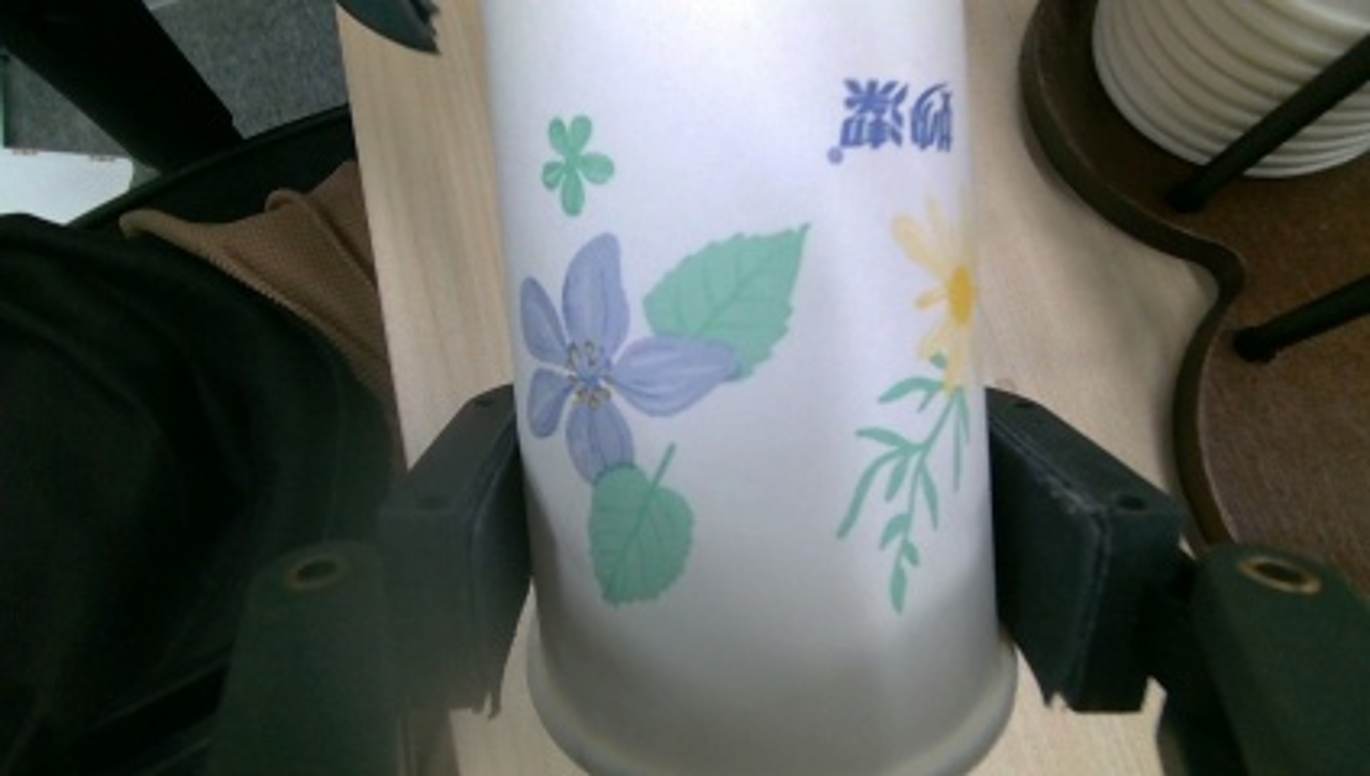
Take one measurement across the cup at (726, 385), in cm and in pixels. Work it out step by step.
True size ≈ 4.2 cm
Edges: (517, 399), (975, 369)
Apparent size = √((975 − 517)² + (399 − 369)²) = 459 px
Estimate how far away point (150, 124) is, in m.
0.40
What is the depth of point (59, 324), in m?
0.25
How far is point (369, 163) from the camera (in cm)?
20.5
